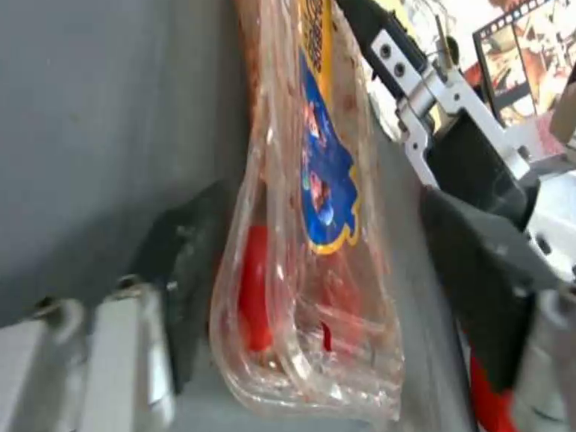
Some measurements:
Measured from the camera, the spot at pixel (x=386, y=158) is 35.2 cm away.
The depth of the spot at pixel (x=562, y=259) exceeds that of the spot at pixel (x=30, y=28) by 6.9 cm.
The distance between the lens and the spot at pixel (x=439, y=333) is 34.4 cm.
